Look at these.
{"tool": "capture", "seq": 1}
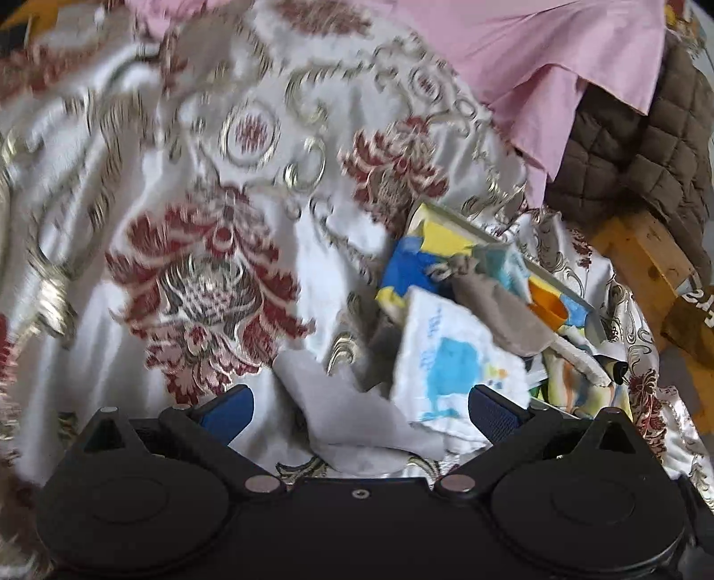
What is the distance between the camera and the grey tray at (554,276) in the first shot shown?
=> 46.1 cm
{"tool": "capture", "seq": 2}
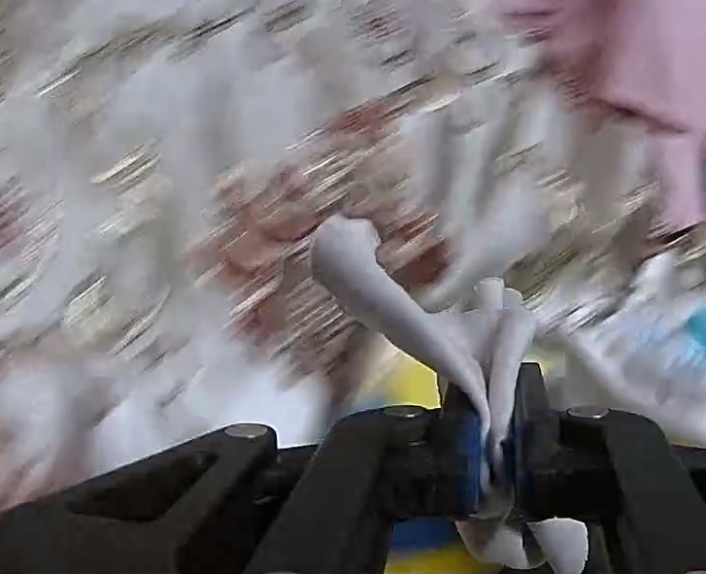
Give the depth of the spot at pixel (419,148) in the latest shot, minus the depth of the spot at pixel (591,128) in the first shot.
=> -8.3 cm
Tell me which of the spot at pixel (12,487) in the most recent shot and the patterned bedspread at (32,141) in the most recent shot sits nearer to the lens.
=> the spot at pixel (12,487) in the most recent shot
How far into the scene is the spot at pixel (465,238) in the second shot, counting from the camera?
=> 47.1 cm
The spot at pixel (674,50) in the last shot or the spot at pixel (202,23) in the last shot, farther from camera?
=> the spot at pixel (674,50) in the last shot
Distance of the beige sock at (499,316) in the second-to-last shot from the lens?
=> 28.8 cm
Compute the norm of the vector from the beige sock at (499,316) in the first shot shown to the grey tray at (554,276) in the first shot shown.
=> 25.3 cm
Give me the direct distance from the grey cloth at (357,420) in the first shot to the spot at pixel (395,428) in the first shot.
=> 2.8 cm
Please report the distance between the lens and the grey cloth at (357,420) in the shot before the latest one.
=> 18.5 cm
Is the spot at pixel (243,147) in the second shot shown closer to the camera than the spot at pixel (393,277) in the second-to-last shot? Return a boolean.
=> false
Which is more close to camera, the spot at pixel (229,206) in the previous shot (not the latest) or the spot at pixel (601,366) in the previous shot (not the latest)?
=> the spot at pixel (229,206) in the previous shot (not the latest)
